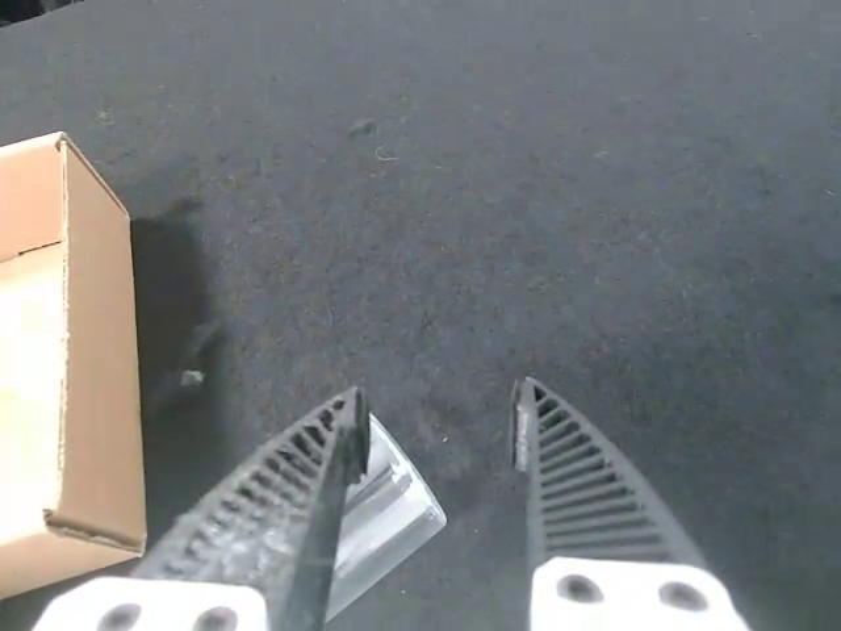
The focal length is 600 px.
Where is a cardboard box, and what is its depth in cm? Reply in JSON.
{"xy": [71, 450], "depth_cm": 16.9}
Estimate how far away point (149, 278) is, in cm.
24.8
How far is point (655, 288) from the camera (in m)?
0.216
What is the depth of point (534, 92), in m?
0.267
